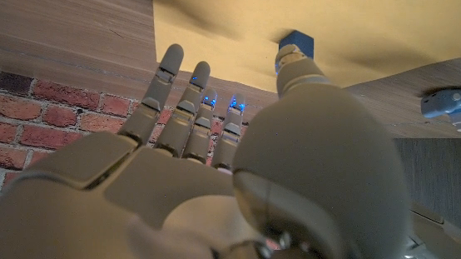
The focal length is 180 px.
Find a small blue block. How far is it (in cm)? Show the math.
Position in the image: (298, 38)
Endpoints: (283, 38), (313, 47)
Apparent size = sqrt((313 - 283)**2 + (47 - 38)**2) = 31 px
Physical size ~ 3.2 cm
Distance from the camera = focal length * physical size / apparent size = 180 * 3.2 / 31 = 18.6 cm
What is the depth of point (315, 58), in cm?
23.5
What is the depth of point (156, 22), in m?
0.21
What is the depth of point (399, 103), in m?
0.34
